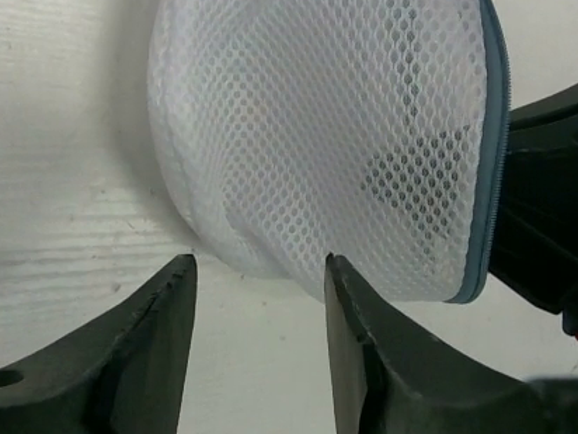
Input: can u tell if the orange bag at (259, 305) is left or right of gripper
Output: There isn't an orange bag in this view.
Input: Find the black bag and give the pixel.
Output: This image doesn't seem to have a black bag in it.
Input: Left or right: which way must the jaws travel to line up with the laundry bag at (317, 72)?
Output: right
